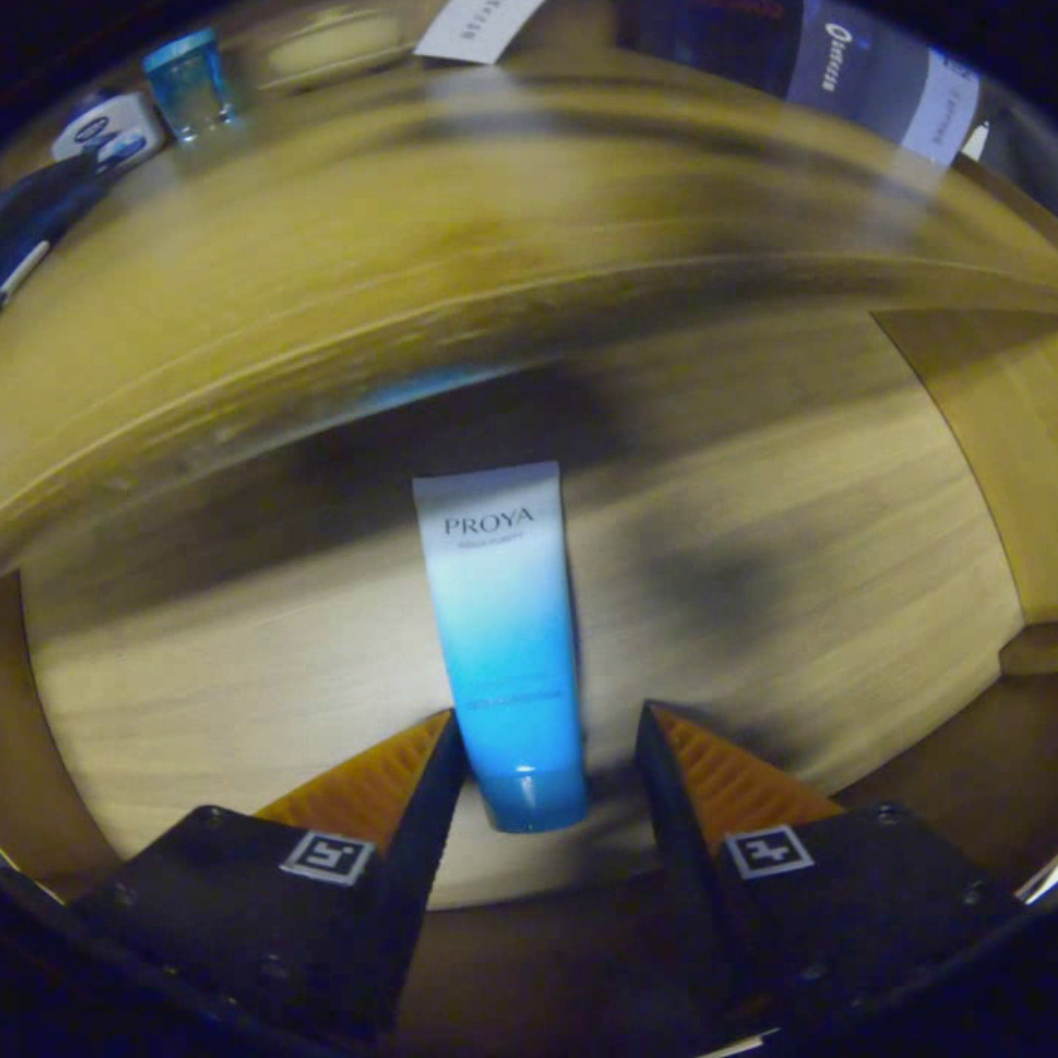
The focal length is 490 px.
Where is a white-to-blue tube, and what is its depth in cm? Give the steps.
Pixel: (505, 640)
Endpoints: (443, 660), (579, 642)
Span in the image = sqrt((579 - 443)**2 + (660 - 642)**2) = 137 px
Actual span ~ 4.2 cm
Depth = focal length * actual span / span in the image = 490 * 4.2 / 137 = 15.0 cm
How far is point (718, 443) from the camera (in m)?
0.172
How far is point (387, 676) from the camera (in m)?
0.152
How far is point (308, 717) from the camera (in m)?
0.147
